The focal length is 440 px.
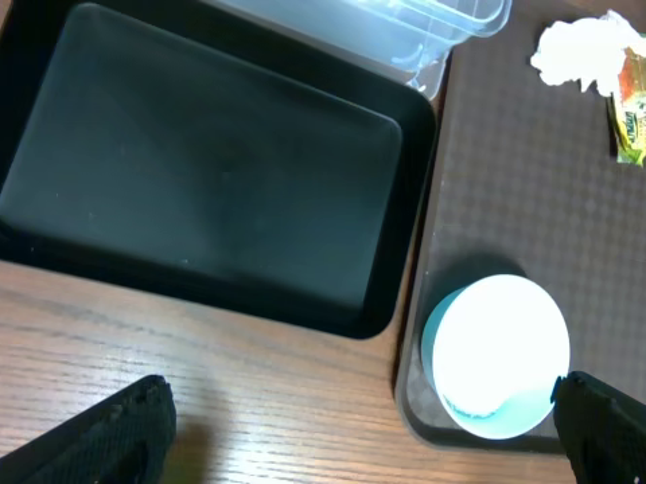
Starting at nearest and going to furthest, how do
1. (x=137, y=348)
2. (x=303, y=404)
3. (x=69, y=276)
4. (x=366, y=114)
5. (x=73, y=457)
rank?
(x=73, y=457), (x=69, y=276), (x=137, y=348), (x=303, y=404), (x=366, y=114)

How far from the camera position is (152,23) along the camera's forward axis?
312mm

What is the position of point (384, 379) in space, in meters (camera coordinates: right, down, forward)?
(0.048, 0.107, 0.335)

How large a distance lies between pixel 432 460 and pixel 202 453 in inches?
6.91

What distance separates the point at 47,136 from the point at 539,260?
38.9cm

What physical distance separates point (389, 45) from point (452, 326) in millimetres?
219

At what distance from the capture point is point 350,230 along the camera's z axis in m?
0.337

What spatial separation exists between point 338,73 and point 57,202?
20.9 cm

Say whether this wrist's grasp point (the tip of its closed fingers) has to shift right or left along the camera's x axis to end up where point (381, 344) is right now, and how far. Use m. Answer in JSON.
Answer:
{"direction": "right", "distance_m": 0.038}

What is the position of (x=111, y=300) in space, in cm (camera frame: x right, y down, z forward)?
(-13.7, 3.8, 29.6)

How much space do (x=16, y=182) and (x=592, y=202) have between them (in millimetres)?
462

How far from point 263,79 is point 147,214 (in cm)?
12.8

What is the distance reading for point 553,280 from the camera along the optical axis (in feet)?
1.244

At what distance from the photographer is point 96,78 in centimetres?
30.3

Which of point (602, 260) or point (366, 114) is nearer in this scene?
point (366, 114)

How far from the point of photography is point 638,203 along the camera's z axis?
410 mm

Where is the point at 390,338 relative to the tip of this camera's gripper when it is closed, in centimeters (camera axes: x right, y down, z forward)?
(4.6, 4.1, 24.3)

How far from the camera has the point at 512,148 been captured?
37.8 cm

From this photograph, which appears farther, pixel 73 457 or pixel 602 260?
pixel 602 260

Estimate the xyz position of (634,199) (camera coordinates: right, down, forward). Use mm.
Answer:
(312, -42, 409)

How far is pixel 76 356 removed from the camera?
11.40 inches

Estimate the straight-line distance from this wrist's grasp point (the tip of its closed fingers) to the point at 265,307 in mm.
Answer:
230

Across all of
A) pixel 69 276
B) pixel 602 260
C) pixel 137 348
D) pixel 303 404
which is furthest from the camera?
pixel 602 260

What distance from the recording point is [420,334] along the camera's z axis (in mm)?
338

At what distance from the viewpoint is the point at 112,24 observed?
1.009 ft

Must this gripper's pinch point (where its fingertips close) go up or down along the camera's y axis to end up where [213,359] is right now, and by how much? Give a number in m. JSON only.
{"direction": "down", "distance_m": 0.047}
